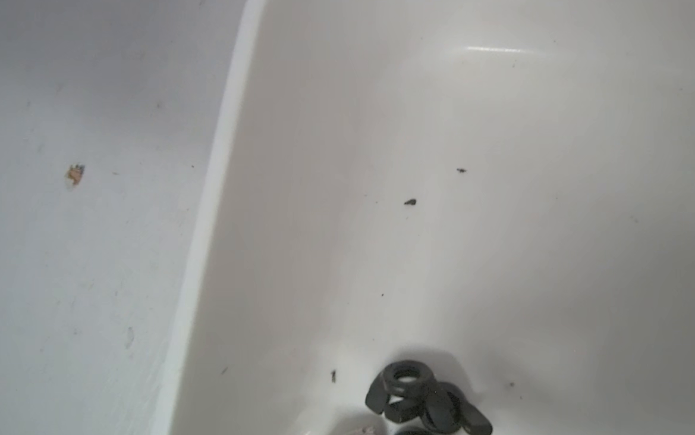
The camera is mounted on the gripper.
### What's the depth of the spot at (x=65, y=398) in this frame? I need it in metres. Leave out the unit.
0.172

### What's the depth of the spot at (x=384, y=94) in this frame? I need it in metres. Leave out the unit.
0.145

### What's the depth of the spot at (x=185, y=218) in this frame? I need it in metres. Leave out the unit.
0.164

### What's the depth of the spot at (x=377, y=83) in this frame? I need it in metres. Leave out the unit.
0.144

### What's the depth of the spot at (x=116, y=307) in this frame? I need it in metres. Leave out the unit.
0.169

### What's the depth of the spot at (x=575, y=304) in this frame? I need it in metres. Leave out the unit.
0.123

